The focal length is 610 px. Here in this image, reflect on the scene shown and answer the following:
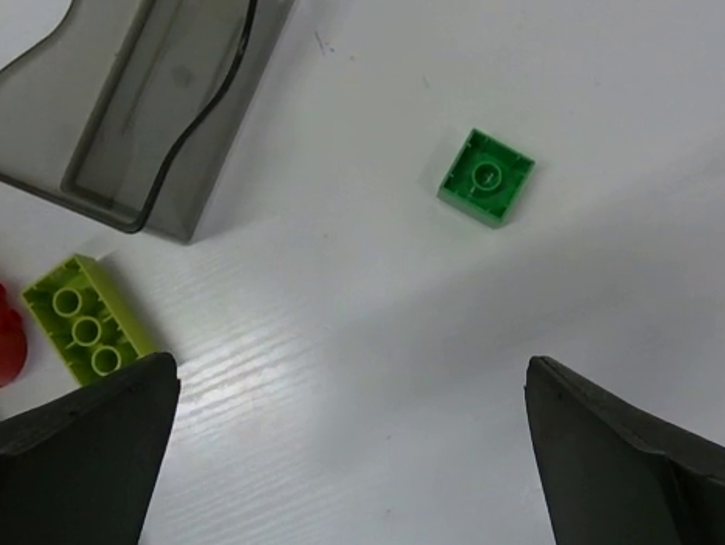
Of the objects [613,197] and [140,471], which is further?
[613,197]

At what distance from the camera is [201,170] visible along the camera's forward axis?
279 mm

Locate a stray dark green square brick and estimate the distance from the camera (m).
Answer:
(488, 177), 0.280 m

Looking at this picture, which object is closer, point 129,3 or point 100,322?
point 100,322

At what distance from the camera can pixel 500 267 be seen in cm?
28.6

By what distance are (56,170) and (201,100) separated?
7.8cm

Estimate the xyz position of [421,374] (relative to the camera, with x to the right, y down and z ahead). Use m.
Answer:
(0.028, 0.048, 0.283)

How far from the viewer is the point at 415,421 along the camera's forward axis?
28.1 cm

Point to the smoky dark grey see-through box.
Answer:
[157,65]

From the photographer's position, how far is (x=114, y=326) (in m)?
0.28

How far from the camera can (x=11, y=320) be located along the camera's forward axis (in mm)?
285

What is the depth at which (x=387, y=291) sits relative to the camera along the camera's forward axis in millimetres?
288

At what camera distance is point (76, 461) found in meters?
0.10

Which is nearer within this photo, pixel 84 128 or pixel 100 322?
pixel 100 322

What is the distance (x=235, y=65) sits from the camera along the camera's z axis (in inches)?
10.13

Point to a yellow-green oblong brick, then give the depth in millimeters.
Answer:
(87, 317), 271 millimeters

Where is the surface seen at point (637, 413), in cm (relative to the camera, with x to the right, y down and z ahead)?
(4.7, 2.4, 10.2)

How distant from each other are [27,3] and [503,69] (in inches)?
9.43

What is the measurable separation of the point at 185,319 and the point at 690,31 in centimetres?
28.0

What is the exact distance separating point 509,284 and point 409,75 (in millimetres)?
112
